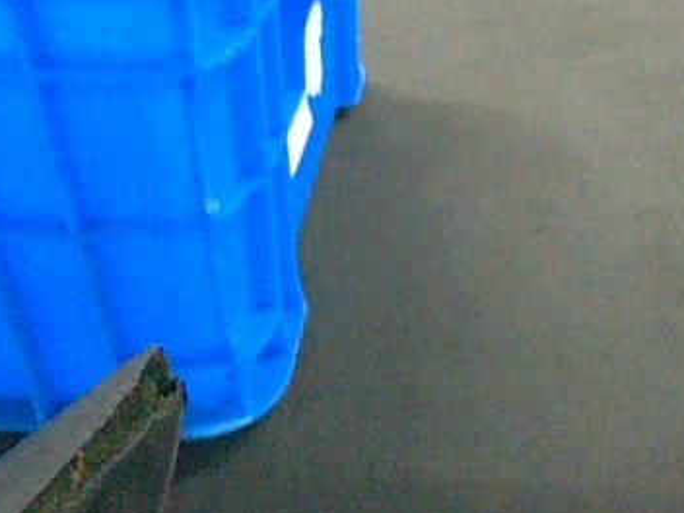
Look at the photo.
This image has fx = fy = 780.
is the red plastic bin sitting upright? the bin is blue, not red
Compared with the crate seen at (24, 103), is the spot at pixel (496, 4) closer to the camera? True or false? False.
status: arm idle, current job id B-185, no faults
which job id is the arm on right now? the current job id is B-185.
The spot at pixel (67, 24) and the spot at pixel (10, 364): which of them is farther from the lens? The spot at pixel (10, 364).
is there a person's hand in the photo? no, there's no hand in view.
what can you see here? there's a blue plastic crate on a plain grey-brown surface, with a worn gripper finger poking in at the lower left.
